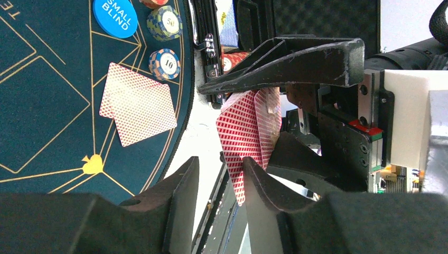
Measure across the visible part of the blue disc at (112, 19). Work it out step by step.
Real size ≈ 4.6 cm
Edge pixels: (96, 19), (137, 19)
Size in the image = 137 - 96 = 41 px
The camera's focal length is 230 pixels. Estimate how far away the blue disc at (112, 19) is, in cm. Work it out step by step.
Distance from the camera = focal length * real size / size in the image = 230 * 4.6 / 41 = 25.8 cm
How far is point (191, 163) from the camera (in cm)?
12.2
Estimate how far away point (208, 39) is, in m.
0.344
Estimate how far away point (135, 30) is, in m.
0.275
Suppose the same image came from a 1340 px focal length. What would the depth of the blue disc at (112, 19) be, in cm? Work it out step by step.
Distance from the camera = focal length * real size / size in the image = 1340 * 4.6 / 41 = 150.3 cm
